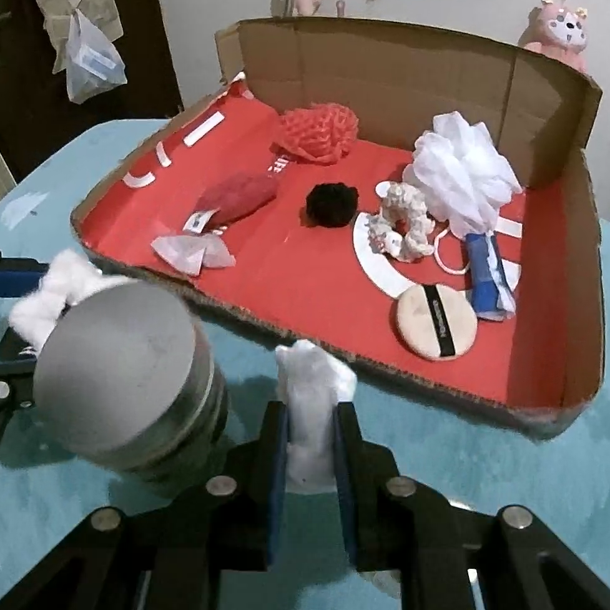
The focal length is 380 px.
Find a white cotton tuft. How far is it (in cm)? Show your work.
Position in the image: (315, 383)
Edges: (314, 344), (322, 493)
Size in pixels = √((322 - 314)² + (493 - 344)²) = 149 px
Actual size ≈ 4.9 cm
Distance from the camera = focal length × actual size / size in pixels = 380 × 4.9 / 149 = 12.5 cm
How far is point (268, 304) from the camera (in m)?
0.26
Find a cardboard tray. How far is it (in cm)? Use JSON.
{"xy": [582, 321], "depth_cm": 17.5}
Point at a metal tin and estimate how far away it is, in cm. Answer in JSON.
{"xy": [120, 364], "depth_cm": 9.5}
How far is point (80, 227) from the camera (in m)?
0.25
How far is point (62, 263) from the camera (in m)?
0.15
